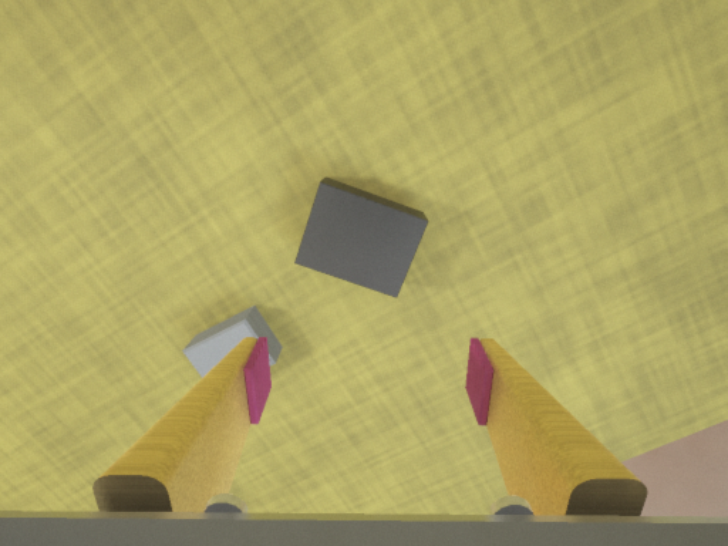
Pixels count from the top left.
**Question:** Compute the depth of pixel (x=637, y=337) in camera coordinates. Give it in mm. Reply in plain English.
**Answer:** Pixel (x=637, y=337) has a depth from the camera of 230 mm.

**Question:** Compute the depth of the block @ (x=360, y=238) in camera coordinates. Give it in mm. Reply in plain English.
**Answer:** The block @ (x=360, y=238) has a depth from the camera of 191 mm.

**Question:** Compute the depth of pixel (x=477, y=495) in camera coordinates. Give it in mm. Reply in plain English.
**Answer:** Pixel (x=477, y=495) has a depth from the camera of 269 mm.

**Question:** Compute the depth of pixel (x=414, y=464) in camera coordinates. Give it in mm. Reply in plain English.
**Answer:** Pixel (x=414, y=464) has a depth from the camera of 261 mm.

**Question:** Compute the depth of pixel (x=290, y=213) in camera coordinates. Give it in mm. Reply in plain English.
**Answer:** Pixel (x=290, y=213) has a depth from the camera of 212 mm.

